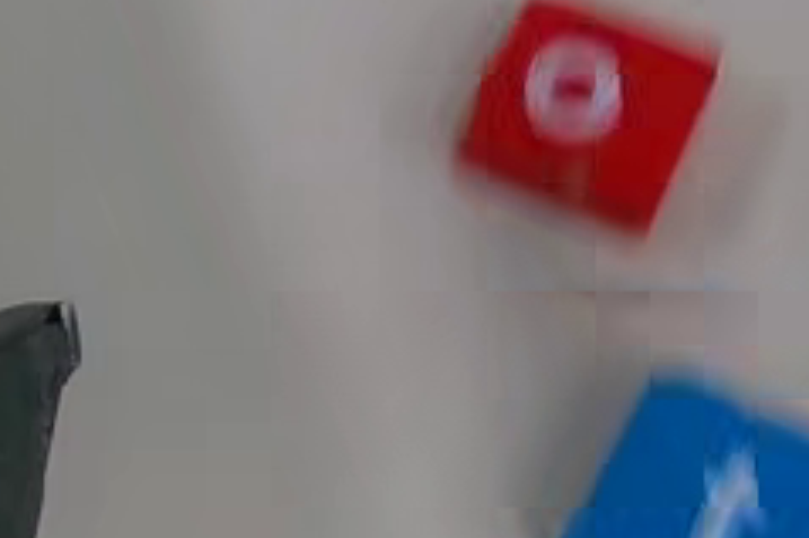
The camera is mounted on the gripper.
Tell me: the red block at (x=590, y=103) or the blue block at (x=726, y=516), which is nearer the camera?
The blue block
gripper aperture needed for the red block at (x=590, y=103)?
3.3 cm
